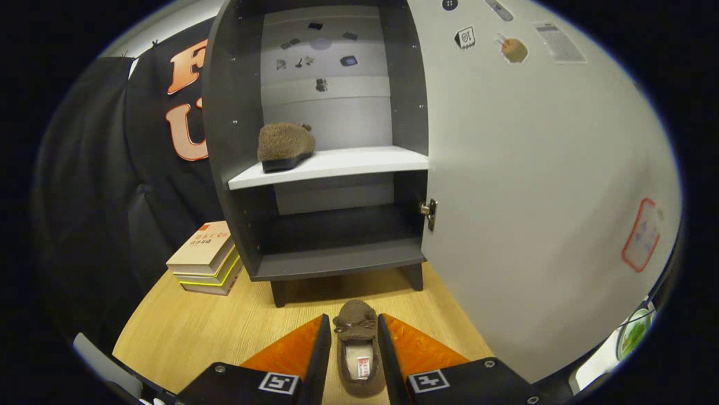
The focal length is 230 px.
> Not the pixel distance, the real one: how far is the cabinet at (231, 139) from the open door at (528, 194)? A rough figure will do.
411 mm
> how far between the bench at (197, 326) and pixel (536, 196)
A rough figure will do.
615 mm
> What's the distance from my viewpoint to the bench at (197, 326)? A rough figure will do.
321 mm
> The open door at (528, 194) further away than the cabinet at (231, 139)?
no
